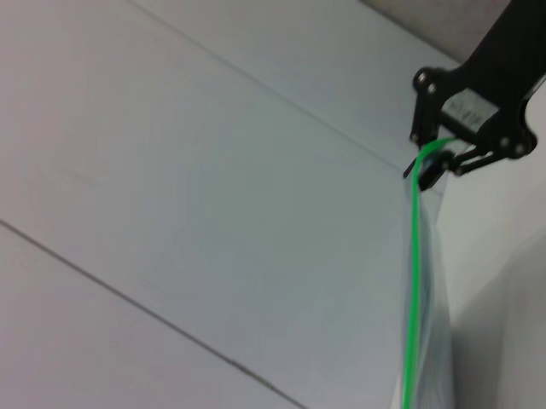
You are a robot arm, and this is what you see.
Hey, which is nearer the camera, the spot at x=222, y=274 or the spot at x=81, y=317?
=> The spot at x=81, y=317.
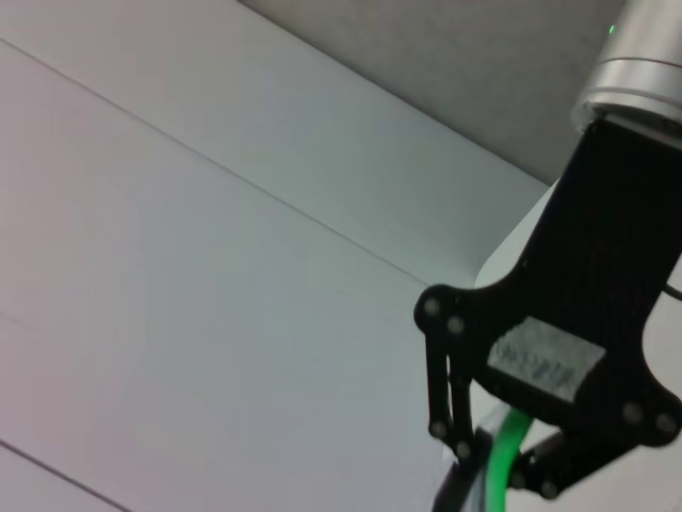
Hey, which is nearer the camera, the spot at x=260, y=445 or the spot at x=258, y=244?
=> The spot at x=260, y=445.
